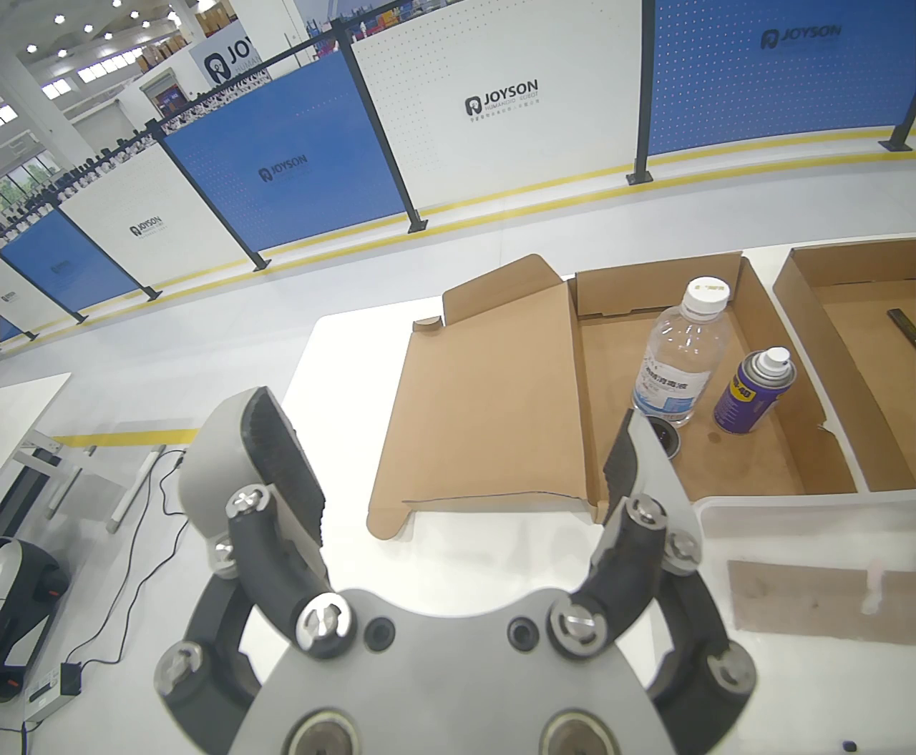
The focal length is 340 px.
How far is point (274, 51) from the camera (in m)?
1.76
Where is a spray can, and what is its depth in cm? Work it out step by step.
Pixel: (764, 376)
Edge pixels: (736, 374), (774, 405)
Size in the image = sqrt((774 - 736)**2 + (405 - 374)**2) = 49 px
Real size ~ 4.4 cm
Distance = focal length * real size / size in the image = 340 * 4.4 / 49 = 30.5 cm
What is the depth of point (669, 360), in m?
0.30
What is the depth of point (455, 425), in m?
0.44
